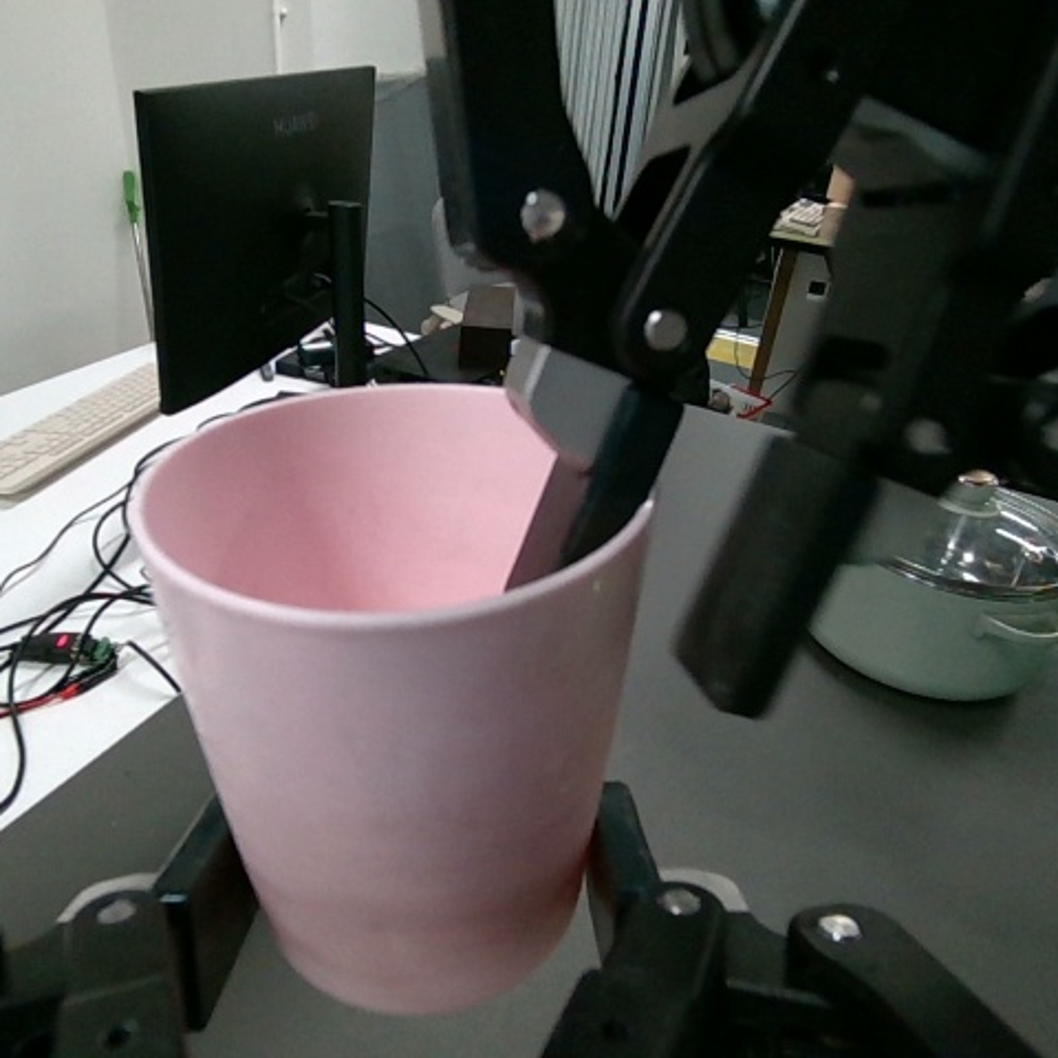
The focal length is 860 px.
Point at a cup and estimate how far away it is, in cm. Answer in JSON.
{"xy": [406, 728], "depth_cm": 9.2}
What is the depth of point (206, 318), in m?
0.913
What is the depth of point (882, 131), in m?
0.109
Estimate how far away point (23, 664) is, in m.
0.782
